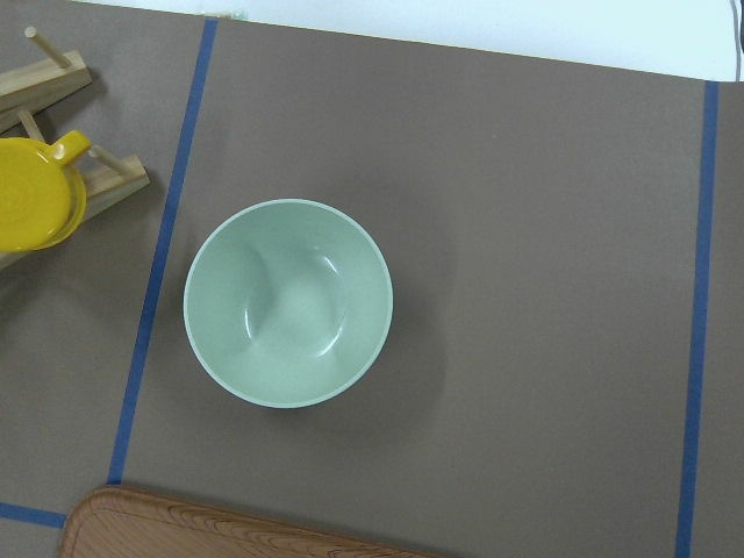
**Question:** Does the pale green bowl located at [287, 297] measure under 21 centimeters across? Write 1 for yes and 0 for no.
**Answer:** 1

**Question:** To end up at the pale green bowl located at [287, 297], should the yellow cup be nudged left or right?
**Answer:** right

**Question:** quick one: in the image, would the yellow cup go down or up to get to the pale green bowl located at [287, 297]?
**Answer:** down

